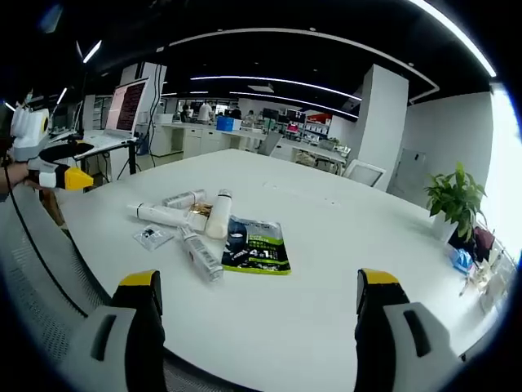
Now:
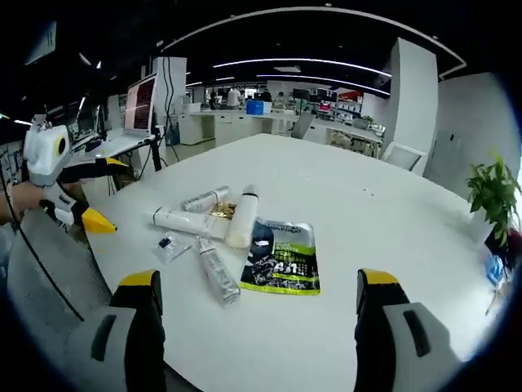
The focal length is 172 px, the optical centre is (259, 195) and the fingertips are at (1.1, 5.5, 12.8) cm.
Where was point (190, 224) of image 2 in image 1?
[171, 218]
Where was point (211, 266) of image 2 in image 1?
[196, 249]
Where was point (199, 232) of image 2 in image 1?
[180, 225]
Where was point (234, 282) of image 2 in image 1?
[218, 262]
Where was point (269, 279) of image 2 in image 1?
[246, 262]
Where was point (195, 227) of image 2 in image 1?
[176, 220]
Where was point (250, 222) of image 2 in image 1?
[227, 216]
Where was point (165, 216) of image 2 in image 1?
[148, 210]
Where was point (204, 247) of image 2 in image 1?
[187, 235]
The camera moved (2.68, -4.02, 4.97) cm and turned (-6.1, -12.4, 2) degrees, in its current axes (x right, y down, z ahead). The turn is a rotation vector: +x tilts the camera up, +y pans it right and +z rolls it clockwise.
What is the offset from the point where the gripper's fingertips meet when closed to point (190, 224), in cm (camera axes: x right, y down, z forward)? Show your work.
Match in image 1: (171, 218)
Lens distortion: too large to triangulate
Depth by eye ≈ 30.0 cm
Right of the camera ≈ -12.8 cm
Down from the camera ≈ 5.4 cm
Offset = (right, down, depth) - fingertips = (-12.8, 5.4, 30.0) - (1.1, 5.5, 12.8) = (-13.9, -0.1, 17.2) cm
Between the fingers? no
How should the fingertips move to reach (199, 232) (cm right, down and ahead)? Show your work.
Match in image 1: (180, 225)
Lens distortion: small
Without the rotation = (180, 225) rotated by (6.1, 12.4, -2) degrees = (223, 207)
Shift in y = 207 - 232 = -25 px
Pixels from centre = 207 - 195 = 12 px
Depth = (focal length * move down - pixels from centre * move ahead) / shift = (172 * (-4.02) - 12 * 4.97) / (-25) = (-691.44 - 59.64) / (-25) = -751.08 / (-25) = 30.0 cm
Right of the camera ≈ -11.1 cm
Down from the camera ≈ 6.8 cm
Offset = (right, down, depth) - fingertips = (-11.1, 6.8, 30.0) - (1.1, 5.5, 12.8) = (-12.2, 1.3, 17.2) cm
Between the fingers? no
